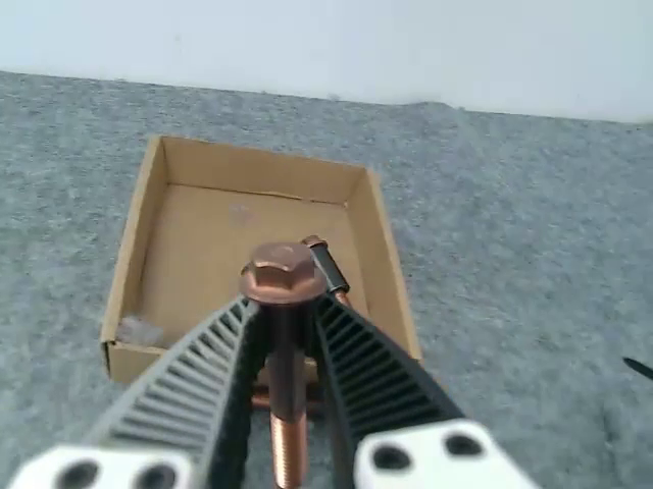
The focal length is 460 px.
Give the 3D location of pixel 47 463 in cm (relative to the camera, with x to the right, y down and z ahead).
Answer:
(-4.0, 3.2, 6.8)

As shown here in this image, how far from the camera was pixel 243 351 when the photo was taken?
0.328 feet

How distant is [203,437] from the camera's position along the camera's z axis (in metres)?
0.079

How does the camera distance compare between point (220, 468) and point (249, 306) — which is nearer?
point (220, 468)

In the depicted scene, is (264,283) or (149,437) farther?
(264,283)

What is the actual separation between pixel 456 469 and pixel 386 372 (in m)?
0.027

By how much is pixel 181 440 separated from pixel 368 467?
0.032 meters

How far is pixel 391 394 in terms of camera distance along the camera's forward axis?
0.088 meters

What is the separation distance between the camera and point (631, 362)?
1.215 ft

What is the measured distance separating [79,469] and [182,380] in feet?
0.081

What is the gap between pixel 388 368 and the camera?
9.4cm

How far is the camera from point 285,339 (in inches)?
4.64

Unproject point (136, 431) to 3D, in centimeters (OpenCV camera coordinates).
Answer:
(-3.1, 3.2, 7.9)

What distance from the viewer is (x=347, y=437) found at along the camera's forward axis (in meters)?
0.081

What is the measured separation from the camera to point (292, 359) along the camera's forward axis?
0.403 ft

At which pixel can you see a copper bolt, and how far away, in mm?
(287, 378), 128 mm
